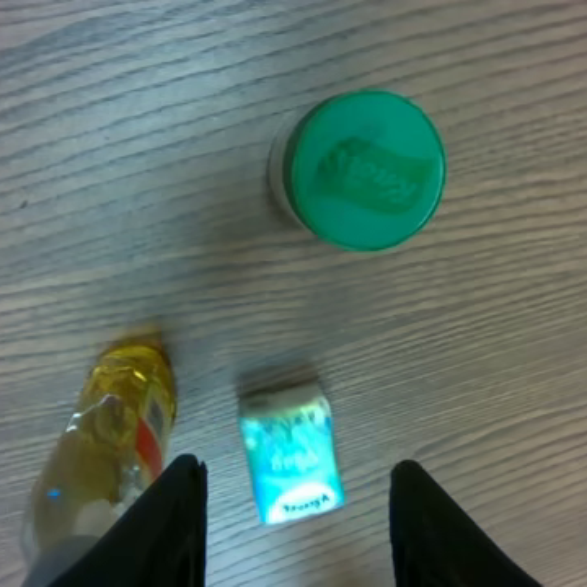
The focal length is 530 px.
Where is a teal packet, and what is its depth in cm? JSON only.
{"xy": [282, 416], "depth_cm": 30.0}
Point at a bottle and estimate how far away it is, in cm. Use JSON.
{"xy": [101, 467], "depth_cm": 19.5}
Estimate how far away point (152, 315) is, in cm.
29.7
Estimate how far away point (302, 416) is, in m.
0.301
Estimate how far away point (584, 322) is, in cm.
35.4
